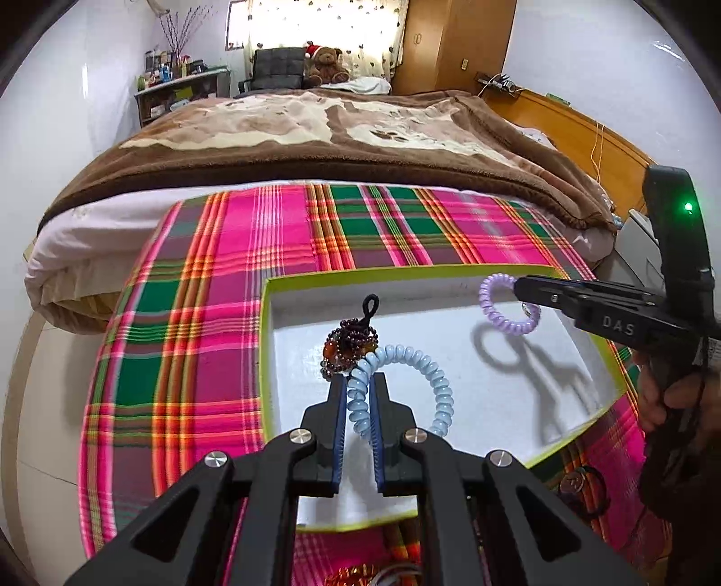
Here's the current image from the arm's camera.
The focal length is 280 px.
Prompt: I'd like the distance from the camera to point (174,408). Give it in inches. Digits only.
Response: 5.5

Prompt: Distance from camera: which is greater, point (368,130) or point (505,444)?
Response: point (368,130)

Prompt: How far from the camera would you say point (479,242) is? Give it in inches. Digits only.
Response: 11.6

Prompt: Compare the depth of point (210,173) and point (405,520); which is closer to the camera?
Response: point (405,520)

Prompt: Find the depth of point (327,371). Give it in inches. Digits only.
Response: 6.6

